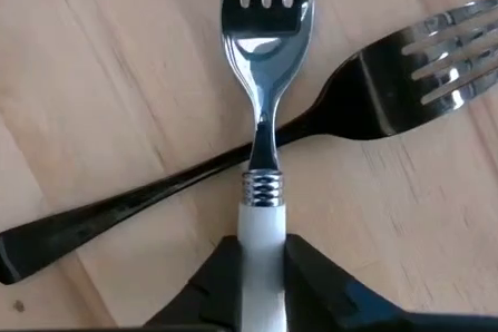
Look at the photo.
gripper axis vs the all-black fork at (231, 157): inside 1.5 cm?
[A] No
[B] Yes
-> [A] No
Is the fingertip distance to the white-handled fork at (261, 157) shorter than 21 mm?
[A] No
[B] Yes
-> [A] No
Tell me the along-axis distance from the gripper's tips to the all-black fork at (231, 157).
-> 0.6 cm
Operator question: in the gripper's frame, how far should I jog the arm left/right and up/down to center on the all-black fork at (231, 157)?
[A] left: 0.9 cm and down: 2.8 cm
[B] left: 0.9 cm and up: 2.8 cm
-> [B] left: 0.9 cm and up: 2.8 cm
